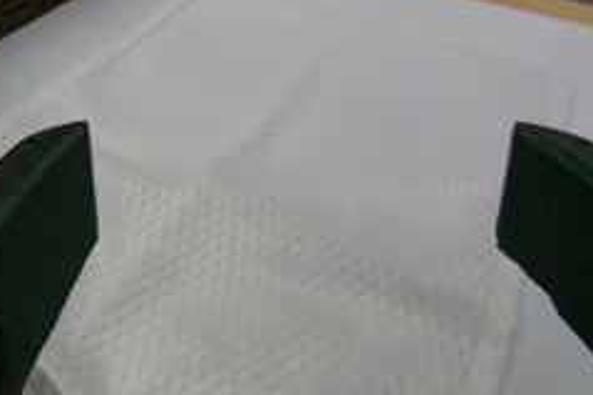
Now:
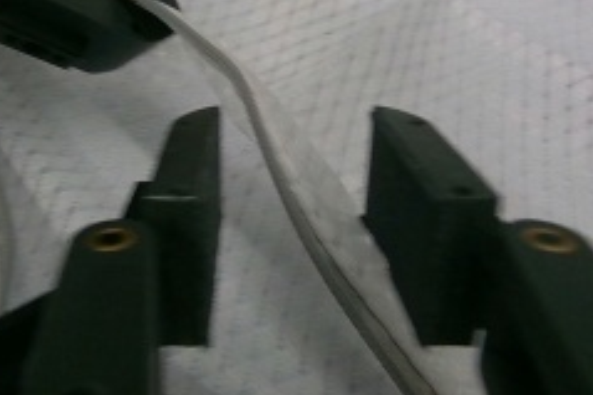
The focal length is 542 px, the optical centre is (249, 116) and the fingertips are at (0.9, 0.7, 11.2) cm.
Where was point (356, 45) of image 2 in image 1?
[155, 249]
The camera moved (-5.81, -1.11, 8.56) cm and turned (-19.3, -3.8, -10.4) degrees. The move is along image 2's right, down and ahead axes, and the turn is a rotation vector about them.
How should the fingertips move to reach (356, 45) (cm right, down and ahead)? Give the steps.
Same point in image 1: (155, 249)
Lens distortion: small
Corrected for the turn = (155, 249) rotated by (19.3, 3.8, 10.4) degrees = (188, 49)
Disparity in x = 188 - 356 = -168 px
Pixels from centre = 188 - 249 = -61 px
Depth = (focal length * move right - pixels from centre * move ahead) / disparity = (542 * (-5.81) - (-61) * 8.56) / (-168) = (-3149.02 - (-522.16)) / (-168) = -2626.86 / (-168) = 15.6 cm
Right of the camera = (x - centre x) * depth / focal length = (356 - 249) * 15.6 / 542 = 3.1 cm
Down from the camera = (y - centre y) * depth / focal length = (45 - 116) * 15.6 / 542 = -2.0 cm
Offset = (right, down, depth) - fingertips = (3.1, -2.0, 15.6) - (0.9, 0.7, 11.2) = (2.2, -2.7, 4.4) cm
If I closed now, would that point be between the fingertips? no
